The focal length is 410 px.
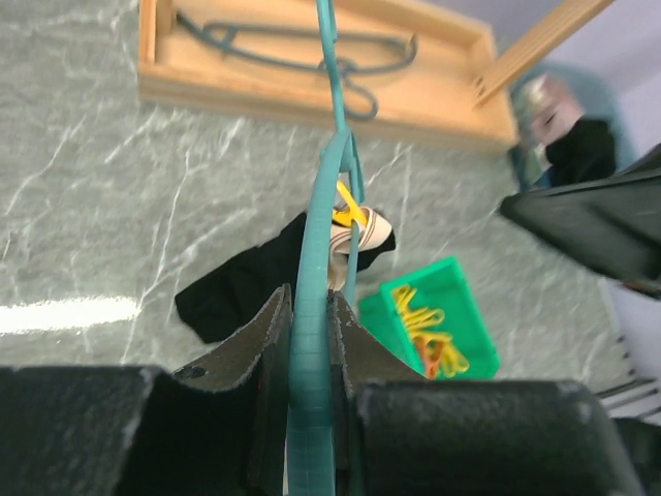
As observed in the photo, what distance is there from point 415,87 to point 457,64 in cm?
12.9

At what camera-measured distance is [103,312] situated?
15.36 inches

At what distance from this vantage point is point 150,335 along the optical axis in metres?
0.402

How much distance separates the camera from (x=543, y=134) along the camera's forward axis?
0.675m

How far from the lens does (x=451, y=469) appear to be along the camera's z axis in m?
0.030

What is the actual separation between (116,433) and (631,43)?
3.256 feet

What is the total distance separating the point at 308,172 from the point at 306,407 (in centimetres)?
44.0

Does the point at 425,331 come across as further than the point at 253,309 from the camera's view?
Yes

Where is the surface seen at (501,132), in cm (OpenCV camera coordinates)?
(27.7, -19.0, 64.7)

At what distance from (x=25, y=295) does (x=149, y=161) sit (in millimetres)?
180

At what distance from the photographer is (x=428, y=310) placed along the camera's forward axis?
1.729 feet

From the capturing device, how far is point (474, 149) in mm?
671

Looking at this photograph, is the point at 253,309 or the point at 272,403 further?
the point at 253,309

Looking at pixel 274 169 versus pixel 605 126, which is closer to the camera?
pixel 274 169

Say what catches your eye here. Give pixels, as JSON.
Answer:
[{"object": "hanger", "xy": [311, 311]}]

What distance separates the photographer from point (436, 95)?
67.6cm

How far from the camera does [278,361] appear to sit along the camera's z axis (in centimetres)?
9.7

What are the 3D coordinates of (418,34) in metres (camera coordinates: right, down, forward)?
(0.156, -0.376, 0.698)
